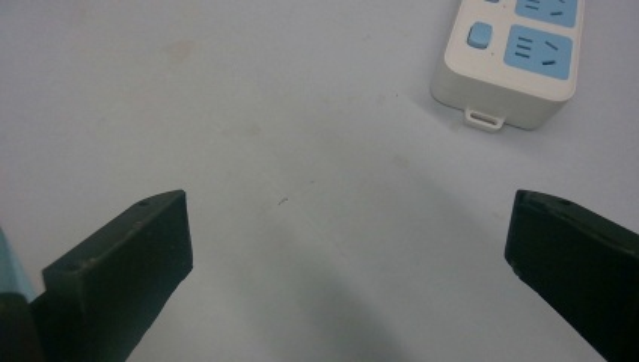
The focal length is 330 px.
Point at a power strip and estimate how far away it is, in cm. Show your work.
Location: (504, 79)
Opposite edges: (439, 65), (576, 65)
Apparent size = 576 - 439 = 137 px
True size ≈ 7.3 cm
Distance from the camera = focal length · true size / apparent size = 330 · 7.3 / 137 = 17.6 cm
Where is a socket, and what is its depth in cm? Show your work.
Location: (538, 49)
Opposite edges: (507, 43), (570, 59)
Apparent size = √((570 - 507)² + (59 - 43)²) = 65 px
True size ≈ 3.4 cm
Distance from the camera = focal length · true size / apparent size = 330 · 3.4 / 65 = 17.3 cm
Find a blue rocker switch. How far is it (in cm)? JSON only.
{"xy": [480, 33], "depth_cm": 18.7}
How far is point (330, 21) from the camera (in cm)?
23.6
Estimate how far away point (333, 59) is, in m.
0.220
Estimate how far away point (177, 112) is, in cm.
20.2
